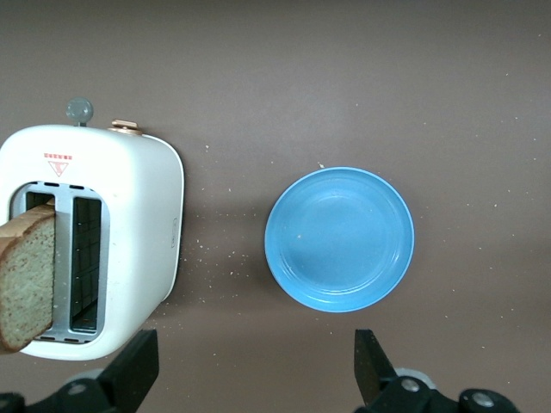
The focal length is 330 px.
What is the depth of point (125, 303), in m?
0.31
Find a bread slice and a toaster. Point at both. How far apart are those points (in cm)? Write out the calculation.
Bread slice: pixel (27, 237), depth ~ 26.3 cm
Toaster: pixel (114, 180), depth ~ 29.0 cm
Offset across the image ~ 7.4 cm
Depth offset = 29.0 - 26.3 = 2.7 cm
Distance = sqrt(offset across the image**2 + depth offset**2) = sqrt(7.4**2 + 2.7**2) = 7.9 cm
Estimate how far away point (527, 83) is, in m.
0.44
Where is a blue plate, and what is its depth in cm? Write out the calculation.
Location: (339, 236)
Opposite edges: (264, 239), (413, 239)
Size in pixels = 413 - 264 = 149 px
Real size ~ 19.8 cm
Depth = focal length * real size / size in pixels = 330 * 19.8 / 149 = 43.9 cm
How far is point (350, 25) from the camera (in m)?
0.43
